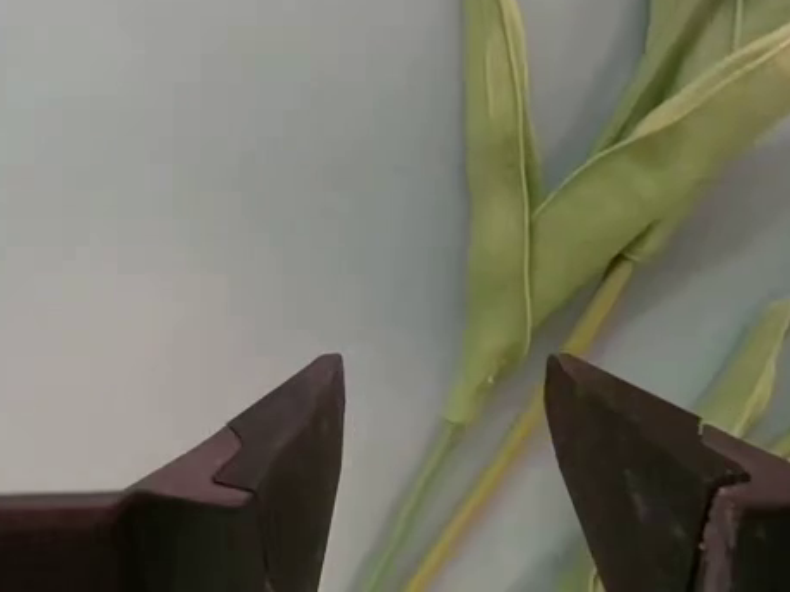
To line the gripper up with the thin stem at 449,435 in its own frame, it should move 1 mm right and 30 mm down.
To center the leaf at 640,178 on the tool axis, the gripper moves 38 mm right and 35 mm up.
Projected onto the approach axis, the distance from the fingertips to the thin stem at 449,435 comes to 23 mm.
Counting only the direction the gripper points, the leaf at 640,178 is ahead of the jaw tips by 19 mm.
